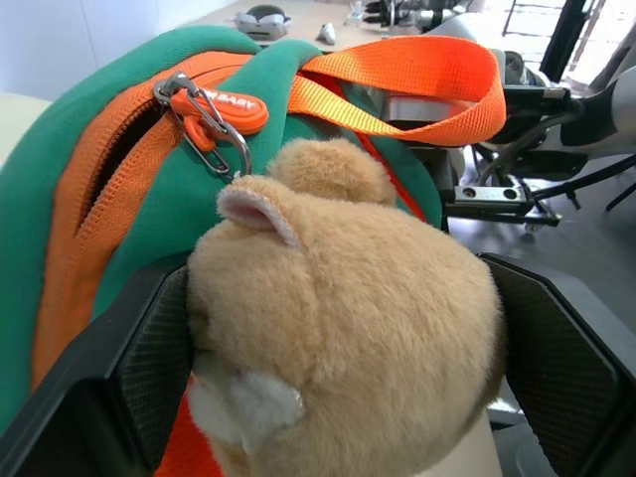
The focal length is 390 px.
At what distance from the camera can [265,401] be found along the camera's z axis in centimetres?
7.0

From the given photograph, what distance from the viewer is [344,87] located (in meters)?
0.149

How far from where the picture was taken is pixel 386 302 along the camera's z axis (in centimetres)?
6.9

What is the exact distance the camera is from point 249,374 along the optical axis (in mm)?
71

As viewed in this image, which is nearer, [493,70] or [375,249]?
[375,249]

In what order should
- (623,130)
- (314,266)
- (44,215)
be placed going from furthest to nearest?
1. (623,130)
2. (44,215)
3. (314,266)

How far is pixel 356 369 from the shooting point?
0.219ft

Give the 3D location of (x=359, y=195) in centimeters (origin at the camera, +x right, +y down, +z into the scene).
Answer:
(1.1, -1.2, 10.0)

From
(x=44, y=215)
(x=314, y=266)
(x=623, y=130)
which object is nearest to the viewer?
(x=314, y=266)

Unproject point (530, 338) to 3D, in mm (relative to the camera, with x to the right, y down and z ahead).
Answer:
(41, 19, 76)

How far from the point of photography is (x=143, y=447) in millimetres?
64

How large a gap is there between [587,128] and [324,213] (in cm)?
30.7

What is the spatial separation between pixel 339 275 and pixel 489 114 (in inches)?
3.52

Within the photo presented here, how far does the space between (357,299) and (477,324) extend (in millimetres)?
25

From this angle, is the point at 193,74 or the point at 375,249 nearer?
the point at 375,249

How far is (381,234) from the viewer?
0.077 m

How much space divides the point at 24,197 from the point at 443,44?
0.138m

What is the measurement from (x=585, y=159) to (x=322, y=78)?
26.3cm

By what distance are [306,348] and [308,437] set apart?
1.7 centimetres

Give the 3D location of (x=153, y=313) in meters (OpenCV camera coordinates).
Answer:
(-0.028, 0.012, 0.067)

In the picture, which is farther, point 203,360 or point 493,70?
point 493,70

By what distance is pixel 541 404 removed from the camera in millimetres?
71

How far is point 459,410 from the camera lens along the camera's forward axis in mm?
74
